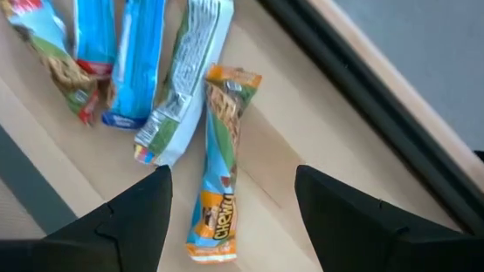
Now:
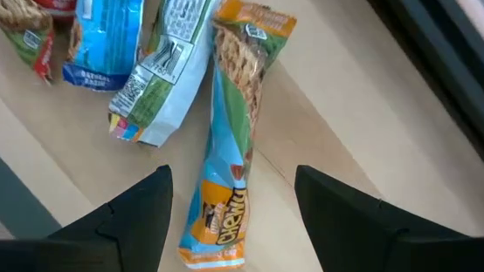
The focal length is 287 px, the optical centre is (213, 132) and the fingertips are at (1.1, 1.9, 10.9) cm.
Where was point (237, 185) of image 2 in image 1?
[226, 191]
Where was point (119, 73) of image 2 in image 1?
[140, 117]
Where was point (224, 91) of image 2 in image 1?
[214, 126]
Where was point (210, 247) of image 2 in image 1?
[209, 241]
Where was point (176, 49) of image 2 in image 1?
[181, 99]
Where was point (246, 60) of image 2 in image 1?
[228, 104]
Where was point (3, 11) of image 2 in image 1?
[65, 79]
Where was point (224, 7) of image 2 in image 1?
[211, 71]
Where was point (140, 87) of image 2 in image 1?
[156, 125]
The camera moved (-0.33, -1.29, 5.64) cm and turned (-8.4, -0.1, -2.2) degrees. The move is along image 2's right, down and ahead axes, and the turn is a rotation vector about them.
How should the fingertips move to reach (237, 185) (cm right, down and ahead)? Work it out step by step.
Same point in image 1: (226, 191)
Lens distortion: small
With the camera's turn undone = (226, 191) rotated by (8.4, 0.1, 2.2) degrees = (225, 149)
Parallax in y = 149 - 185 = -36 px
Pixels from centre = 149 - 132 = 17 px
Depth = (focal length * move down - pixels from centre * move ahead) / parallax = (287 * (-1.29) - 17 * 5.64) / (-36) = (-370.23 - 95.88) / (-36) = -466.11 / (-36) = 12.9 cm
Right of the camera = (x - centre x) * depth / focal length = (237 - 213) * 12.9 / 287 = 1.1 cm
Down from the camera = (y - centre y) * depth / focal length = (185 - 132) * 12.9 / 287 = 2.4 cm
From the fingertips = (right, down, depth) - fingertips = (1.1, 2.4, 12.9) - (1.1, 1.9, 10.9) = (0.0, 0.5, 2.0) cm
If I closed now, would that point be between the fingertips? no
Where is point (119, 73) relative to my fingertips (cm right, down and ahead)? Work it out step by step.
Same point in image 1: (140, 117)
Lens distortion: small
With the camera's turn undone = (140, 117) rotated by (8.4, 0.1, 2.2) degrees = (141, 71)
Parallax in x = 141 - 119 = 22 px
Pixels from centre = 141 - 213 = -72 px
Depth = (focal length * move right - pixels from centre * move ahead) / parallax = (287 * (-0.33) - (-72) * 5.64) / 22 = (-94.71 - (-406.08)) / 22 = 311.37 / 22 = 14.2 cm
Right of the camera = (x - centre x) * depth / focal length = (119 - 213) * 14.2 / 287 = -4.7 cm
Down from the camera = (y - centre y) * depth / focal length = (73 - 132) * 14.2 / 287 = -2.9 cm
From the fingertips = (right, down, depth) - fingertips = (-4.7, -2.9, 14.2) - (1.1, 1.9, 10.9) = (-5.8, -4.8, 3.3) cm
If I closed now, would that point be between the fingertips? no
